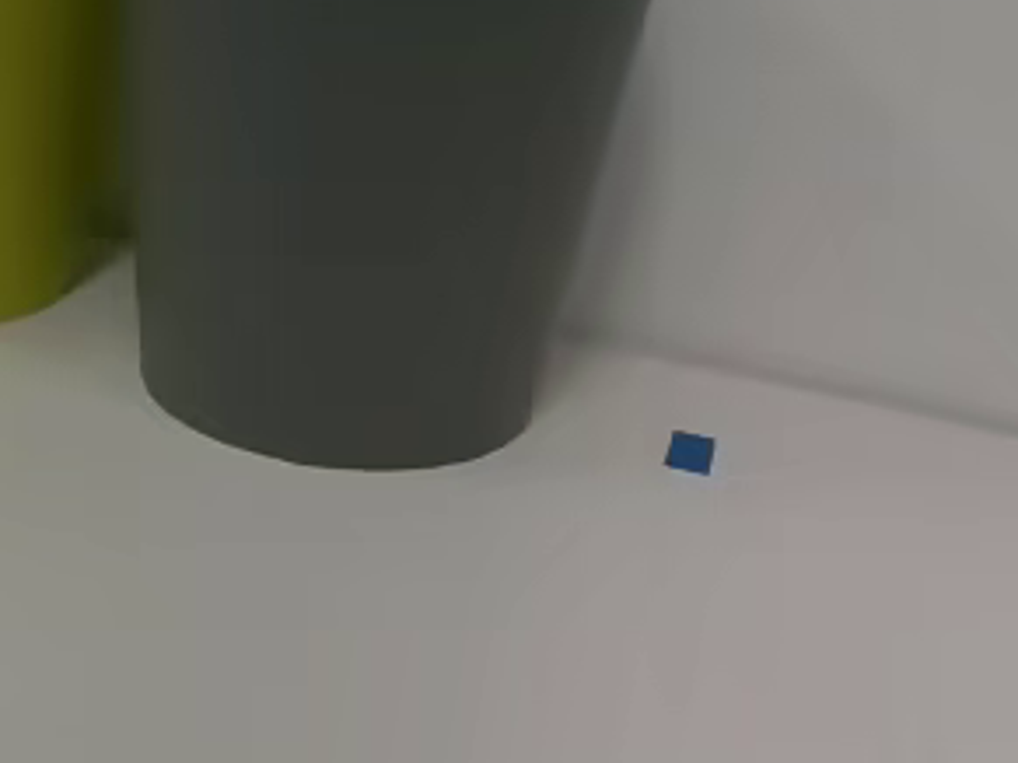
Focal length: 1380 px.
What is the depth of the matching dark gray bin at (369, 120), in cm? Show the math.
Real span ≈ 16.0 cm
Edge pixels: (132, 86), (590, 184)
Span in pixels = √((590 - 132)² + (184 - 86)²) = 468 px
Depth = focal length × real span / span in pixels = 1380 × 16.0 / 468 = 47.2 cm
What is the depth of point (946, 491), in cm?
60.2
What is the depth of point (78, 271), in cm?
60.6
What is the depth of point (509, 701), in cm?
39.3
